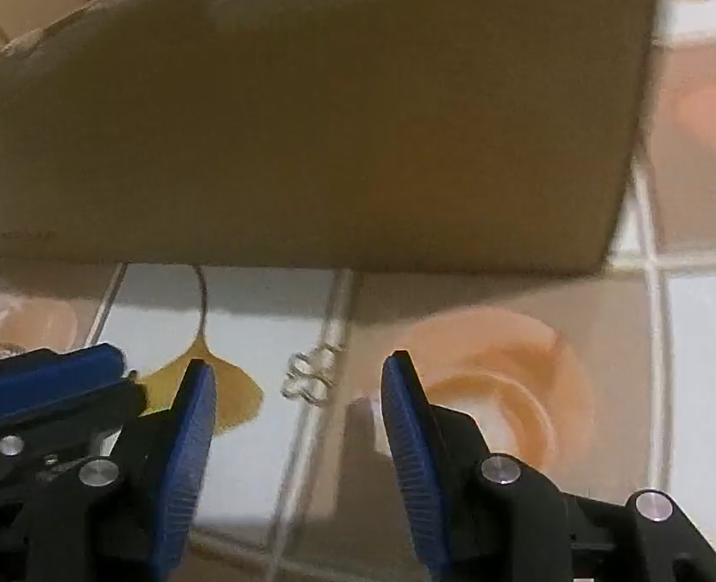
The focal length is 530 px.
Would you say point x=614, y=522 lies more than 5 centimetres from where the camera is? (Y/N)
Y
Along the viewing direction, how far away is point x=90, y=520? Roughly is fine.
Somewhere near 7 centimetres.
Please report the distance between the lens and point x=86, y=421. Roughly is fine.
14 centimetres from the camera.
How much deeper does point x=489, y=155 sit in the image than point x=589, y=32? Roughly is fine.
My estimate is 4 centimetres.
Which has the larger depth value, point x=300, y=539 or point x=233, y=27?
My answer is point x=300, y=539.
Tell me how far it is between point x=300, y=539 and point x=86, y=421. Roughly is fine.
Looks like 7 centimetres.
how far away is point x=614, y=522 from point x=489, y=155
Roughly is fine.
Best guess: 8 centimetres.
